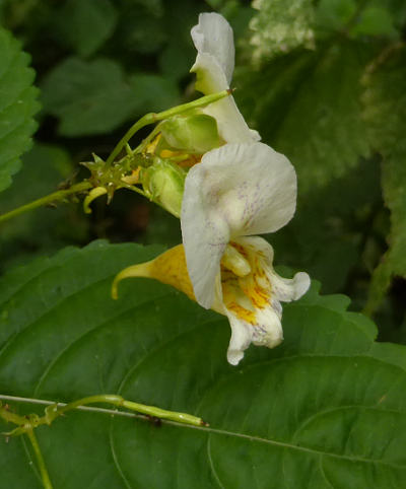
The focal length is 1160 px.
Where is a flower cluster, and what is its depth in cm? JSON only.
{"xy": [228, 211], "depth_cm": 16.5}
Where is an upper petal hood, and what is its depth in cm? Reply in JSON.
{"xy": [231, 206], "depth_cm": 16.5}
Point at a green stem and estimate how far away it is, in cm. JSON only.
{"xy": [123, 404], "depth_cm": 17.4}
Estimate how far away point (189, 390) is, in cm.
18.5
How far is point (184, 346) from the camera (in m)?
0.19
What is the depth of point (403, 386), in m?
0.18
